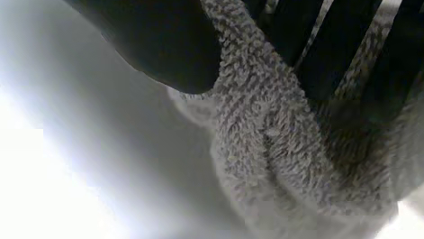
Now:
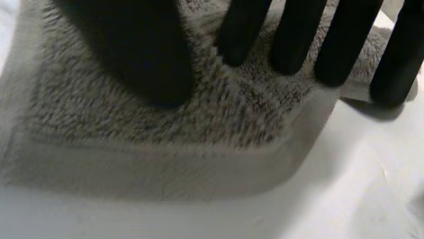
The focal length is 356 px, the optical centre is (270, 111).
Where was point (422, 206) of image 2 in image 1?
out of view
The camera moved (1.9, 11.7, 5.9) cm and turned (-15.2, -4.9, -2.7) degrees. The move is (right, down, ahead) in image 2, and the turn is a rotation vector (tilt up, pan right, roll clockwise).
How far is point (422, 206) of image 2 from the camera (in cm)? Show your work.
Same point in image 1: out of view, so can't triangulate
Estimated depth ≈ 20.3 cm
